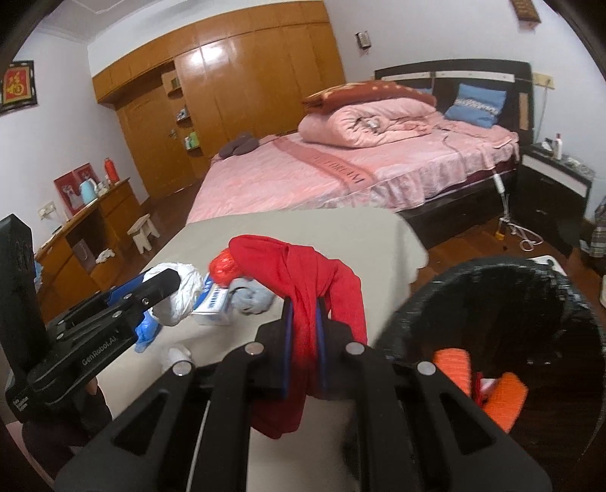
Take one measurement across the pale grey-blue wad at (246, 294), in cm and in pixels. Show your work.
True span ≈ 5.8 cm
Edges: (230, 285), (268, 308)
Apparent span = √((268 − 230)² + (308 − 285)²) = 44 px
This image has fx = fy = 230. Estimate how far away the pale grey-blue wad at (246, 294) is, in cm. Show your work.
Depth = focal length × true span / apparent span = 230 × 5.8 / 44 = 30.3 cm
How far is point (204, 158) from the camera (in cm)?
301.3
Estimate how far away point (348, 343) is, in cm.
8.5
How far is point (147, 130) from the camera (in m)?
2.725
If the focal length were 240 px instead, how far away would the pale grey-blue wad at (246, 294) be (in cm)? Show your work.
Depth = focal length × true span / apparent span = 240 × 5.8 / 44 = 31.6 cm
